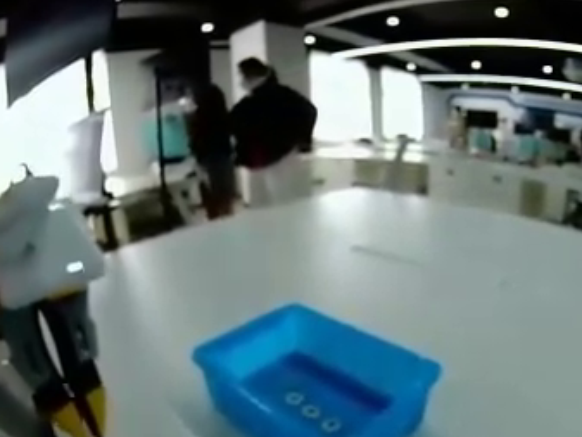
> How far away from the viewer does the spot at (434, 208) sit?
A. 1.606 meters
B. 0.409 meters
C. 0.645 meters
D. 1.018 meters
D.
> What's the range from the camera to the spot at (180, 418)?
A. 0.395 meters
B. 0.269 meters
B.
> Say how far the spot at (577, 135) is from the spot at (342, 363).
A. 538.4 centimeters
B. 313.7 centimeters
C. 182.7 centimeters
A.
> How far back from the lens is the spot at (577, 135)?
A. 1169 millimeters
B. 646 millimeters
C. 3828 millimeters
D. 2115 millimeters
C.
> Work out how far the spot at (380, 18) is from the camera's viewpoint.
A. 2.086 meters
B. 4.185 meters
B.
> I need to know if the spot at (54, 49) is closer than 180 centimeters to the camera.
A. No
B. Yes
B.
